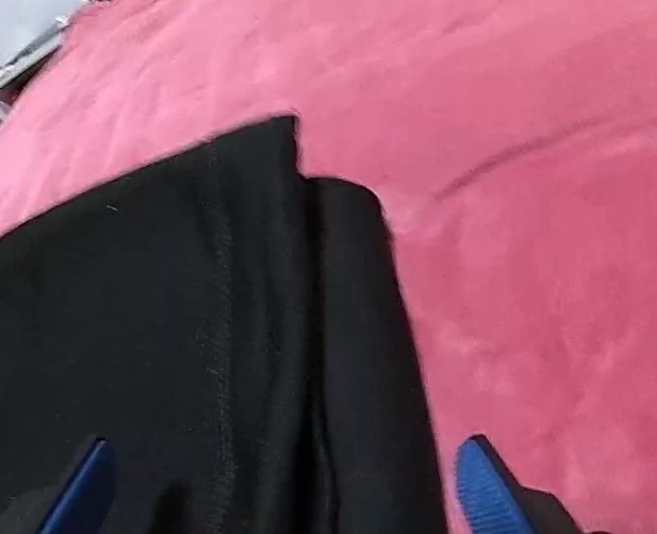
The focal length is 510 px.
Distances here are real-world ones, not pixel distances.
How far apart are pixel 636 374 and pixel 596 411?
21mm

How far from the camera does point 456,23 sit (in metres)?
0.35

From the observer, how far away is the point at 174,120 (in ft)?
1.34

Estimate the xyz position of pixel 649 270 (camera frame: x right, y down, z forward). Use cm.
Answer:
(12.9, -0.1, 17.4)

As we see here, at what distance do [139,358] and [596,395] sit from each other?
0.16 meters

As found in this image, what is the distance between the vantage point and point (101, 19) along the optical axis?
1.02 metres

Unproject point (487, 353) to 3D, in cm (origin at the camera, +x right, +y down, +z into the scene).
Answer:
(5.9, 3.1, 17.9)

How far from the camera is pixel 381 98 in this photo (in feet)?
1.03

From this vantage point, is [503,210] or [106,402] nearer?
[106,402]

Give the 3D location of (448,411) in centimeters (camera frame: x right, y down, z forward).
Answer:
(4.3, 5.0, 16.9)

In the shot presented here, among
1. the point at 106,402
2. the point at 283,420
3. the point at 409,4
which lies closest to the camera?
the point at 283,420

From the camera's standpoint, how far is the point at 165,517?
0.428 ft

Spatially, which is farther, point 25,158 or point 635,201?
point 25,158

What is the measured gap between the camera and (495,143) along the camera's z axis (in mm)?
251

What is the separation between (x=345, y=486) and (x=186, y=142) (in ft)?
1.01

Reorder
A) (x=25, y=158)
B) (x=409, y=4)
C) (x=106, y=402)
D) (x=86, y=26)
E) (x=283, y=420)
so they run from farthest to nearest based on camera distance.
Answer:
(x=86, y=26) > (x=25, y=158) > (x=409, y=4) > (x=106, y=402) > (x=283, y=420)

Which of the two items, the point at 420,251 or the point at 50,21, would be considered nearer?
the point at 420,251

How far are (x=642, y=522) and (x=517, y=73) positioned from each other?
0.849 feet

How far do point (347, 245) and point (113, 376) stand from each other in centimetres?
10.0

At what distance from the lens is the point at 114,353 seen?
0.18 metres

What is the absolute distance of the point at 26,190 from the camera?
1.511 feet

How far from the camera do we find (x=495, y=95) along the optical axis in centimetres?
27.8

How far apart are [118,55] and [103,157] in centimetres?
33.8
